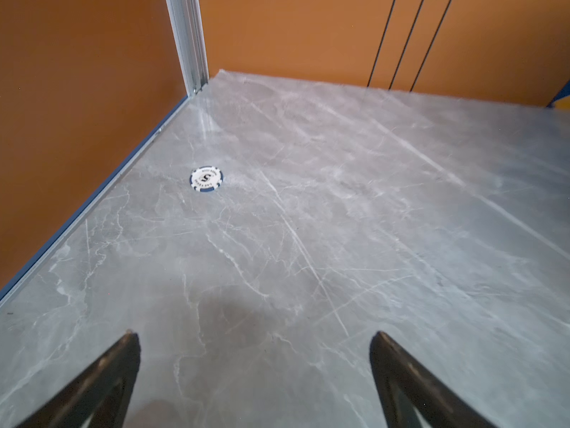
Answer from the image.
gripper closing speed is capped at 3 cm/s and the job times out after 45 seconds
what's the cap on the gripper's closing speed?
3 cm/s
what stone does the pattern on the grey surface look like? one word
marble
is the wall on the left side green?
no, it's orange-brown
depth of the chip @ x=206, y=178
27.6cm
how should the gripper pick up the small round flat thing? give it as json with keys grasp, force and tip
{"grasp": "pinch across opposite edges", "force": "light", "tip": "lower the fingertips right down to the surface since it's thin"}
